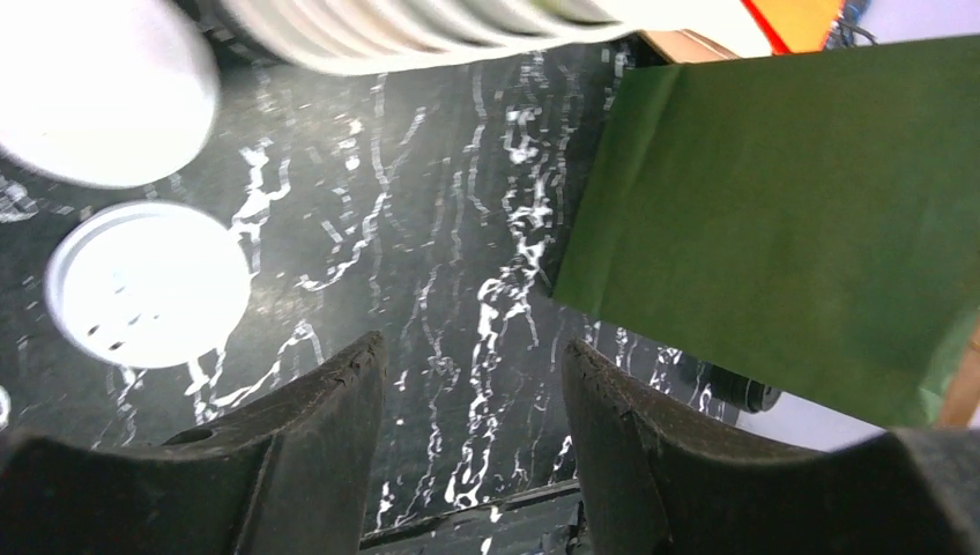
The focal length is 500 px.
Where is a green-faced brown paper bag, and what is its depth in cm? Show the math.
Pixel: (773, 248)
Edges: (741, 373), (845, 51)
Size in the image = √((845 − 741)² + (373 − 51)²) = 338 px
True size ≈ 20.4 cm
Depth = focal length × true size ÷ size in the image = 500 × 20.4 ÷ 338 = 30.2 cm
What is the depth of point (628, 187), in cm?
39.4
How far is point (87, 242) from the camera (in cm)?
23.3
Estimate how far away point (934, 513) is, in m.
0.031
